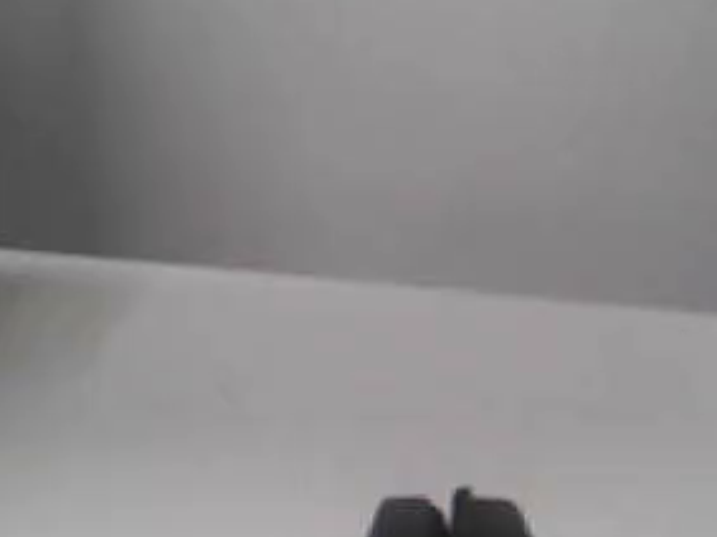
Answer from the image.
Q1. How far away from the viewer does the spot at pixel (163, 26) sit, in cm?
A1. 109.4 cm

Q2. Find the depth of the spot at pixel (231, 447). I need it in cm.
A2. 57.6 cm

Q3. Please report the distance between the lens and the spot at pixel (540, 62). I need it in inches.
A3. 41.5 in

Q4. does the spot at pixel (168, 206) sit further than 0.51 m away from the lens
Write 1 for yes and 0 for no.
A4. 1

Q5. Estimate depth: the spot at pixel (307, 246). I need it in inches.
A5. 45.6 in

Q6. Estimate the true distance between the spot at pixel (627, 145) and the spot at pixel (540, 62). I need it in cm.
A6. 10.6 cm

